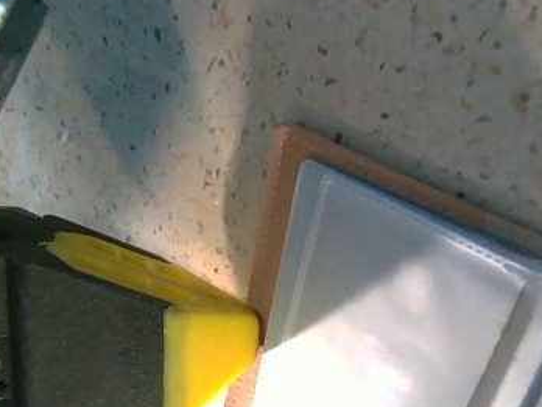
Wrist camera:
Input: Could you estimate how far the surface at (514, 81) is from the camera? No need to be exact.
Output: about 12 cm
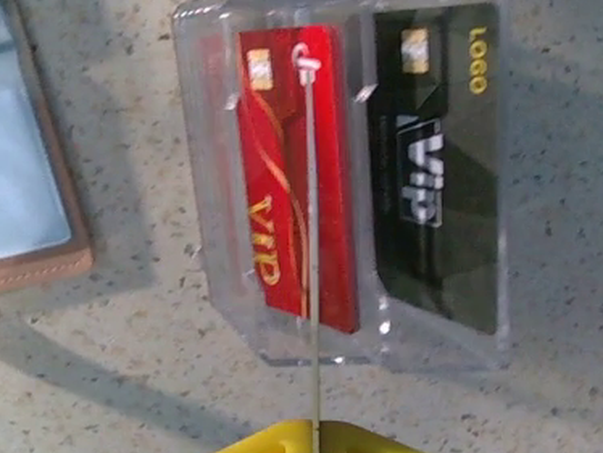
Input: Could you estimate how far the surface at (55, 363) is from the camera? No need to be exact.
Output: about 23 cm
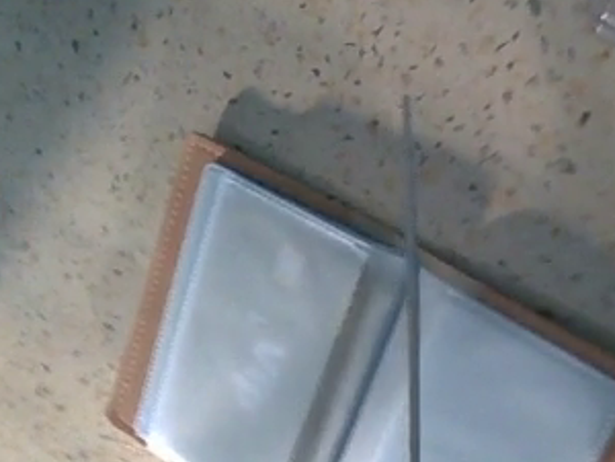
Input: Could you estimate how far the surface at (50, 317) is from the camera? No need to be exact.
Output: about 30 cm
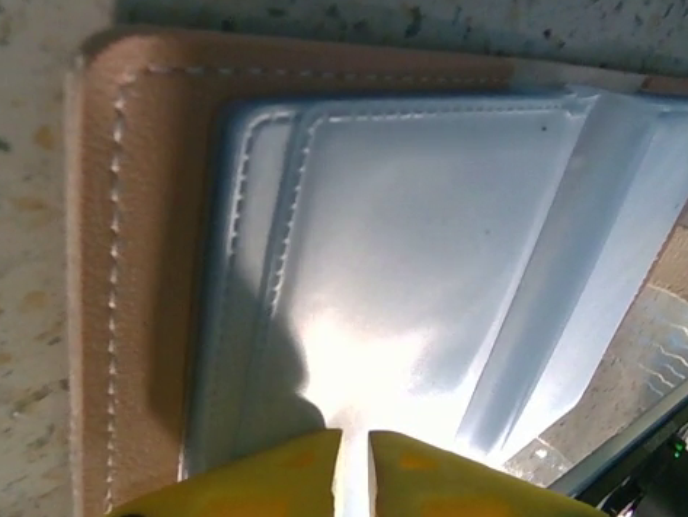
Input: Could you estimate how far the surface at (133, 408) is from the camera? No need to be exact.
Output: about 7 cm
